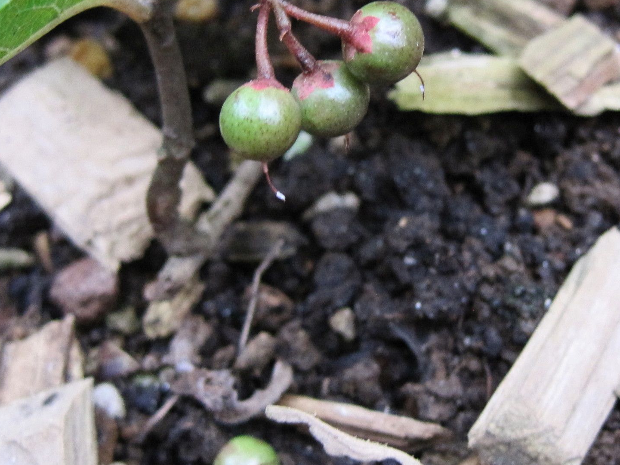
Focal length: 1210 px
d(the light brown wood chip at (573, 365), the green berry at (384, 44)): 1.6 inches.
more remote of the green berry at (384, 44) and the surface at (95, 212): The surface at (95, 212).
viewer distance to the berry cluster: 3.9 inches.
